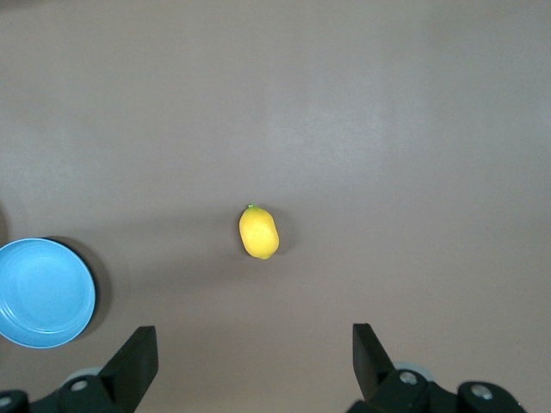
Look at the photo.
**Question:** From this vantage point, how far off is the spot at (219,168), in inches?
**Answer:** Depth: 22.7 inches.

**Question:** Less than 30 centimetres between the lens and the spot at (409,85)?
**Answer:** No.

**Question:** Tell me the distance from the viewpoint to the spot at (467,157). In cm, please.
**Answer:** 57.4 centimetres or so.

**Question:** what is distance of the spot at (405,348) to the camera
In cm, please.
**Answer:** Maybe 61.1 centimetres.

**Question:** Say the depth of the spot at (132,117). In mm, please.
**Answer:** It's 567 millimetres away.

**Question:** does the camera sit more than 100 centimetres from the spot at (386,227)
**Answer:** No.

